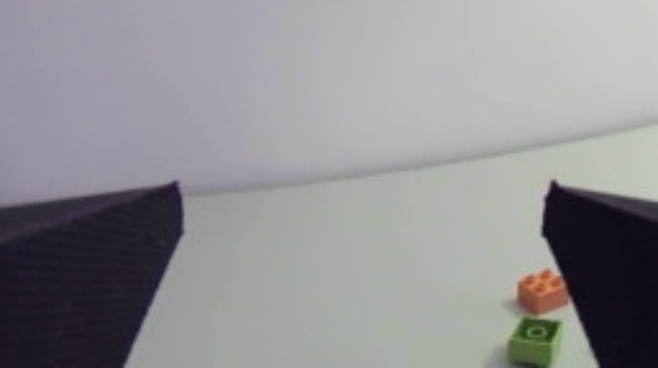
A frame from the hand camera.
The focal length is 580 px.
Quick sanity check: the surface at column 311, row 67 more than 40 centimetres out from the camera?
Yes
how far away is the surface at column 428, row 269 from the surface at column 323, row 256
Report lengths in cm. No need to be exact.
About 11 centimetres
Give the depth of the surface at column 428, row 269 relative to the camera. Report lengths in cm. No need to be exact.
About 54 centimetres
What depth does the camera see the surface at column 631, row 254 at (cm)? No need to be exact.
About 8 centimetres
